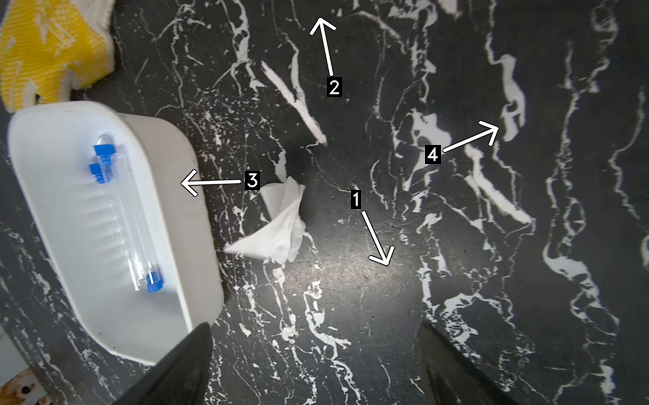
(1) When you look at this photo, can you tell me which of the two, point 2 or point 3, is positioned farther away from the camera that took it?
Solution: The farther one is point 3.
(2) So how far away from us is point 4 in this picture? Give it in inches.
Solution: 6.3 inches or so.
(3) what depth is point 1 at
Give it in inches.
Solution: The depth is 8.3 inches.
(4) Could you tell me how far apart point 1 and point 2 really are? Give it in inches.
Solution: Approximately 7.7 inches.
